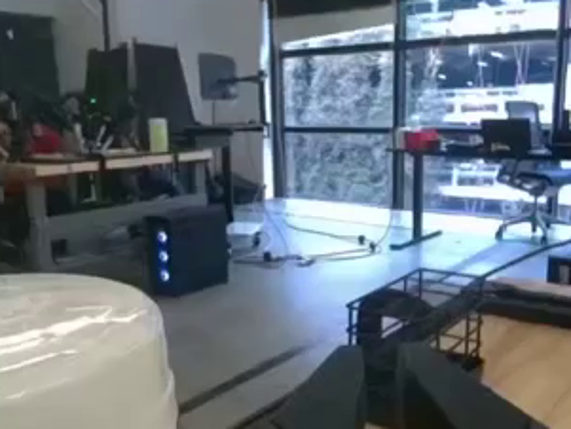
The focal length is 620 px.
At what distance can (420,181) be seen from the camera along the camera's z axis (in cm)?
498.9

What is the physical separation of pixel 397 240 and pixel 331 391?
4.83m

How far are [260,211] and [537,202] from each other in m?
2.46

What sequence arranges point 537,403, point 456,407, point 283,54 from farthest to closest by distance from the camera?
point 283,54
point 537,403
point 456,407

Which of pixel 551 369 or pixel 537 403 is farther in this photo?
pixel 551 369

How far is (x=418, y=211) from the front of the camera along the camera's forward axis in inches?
194.93

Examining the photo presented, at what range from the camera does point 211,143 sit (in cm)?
454.8

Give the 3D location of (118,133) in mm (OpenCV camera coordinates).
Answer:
(-1145, -551, 4385)

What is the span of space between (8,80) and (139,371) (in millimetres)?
4614

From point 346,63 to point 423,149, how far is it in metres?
1.52

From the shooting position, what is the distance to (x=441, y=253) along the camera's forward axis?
433.6cm

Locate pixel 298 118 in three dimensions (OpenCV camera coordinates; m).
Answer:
(0.137, -0.906, 5.950)

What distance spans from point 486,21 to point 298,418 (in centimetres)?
522.0

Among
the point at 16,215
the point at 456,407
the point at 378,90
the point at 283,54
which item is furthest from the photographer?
the point at 283,54

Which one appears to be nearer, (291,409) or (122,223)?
(291,409)

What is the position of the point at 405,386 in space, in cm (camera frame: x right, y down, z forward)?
(1.9, 2.7, 9.3)

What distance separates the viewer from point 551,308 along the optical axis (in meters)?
0.74

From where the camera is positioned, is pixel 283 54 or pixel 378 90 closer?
pixel 378 90

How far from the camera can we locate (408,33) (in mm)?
5217

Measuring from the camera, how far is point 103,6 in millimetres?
4899

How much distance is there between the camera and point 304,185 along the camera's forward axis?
5989 millimetres

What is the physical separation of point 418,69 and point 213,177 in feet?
6.52

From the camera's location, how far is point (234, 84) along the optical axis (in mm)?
4731
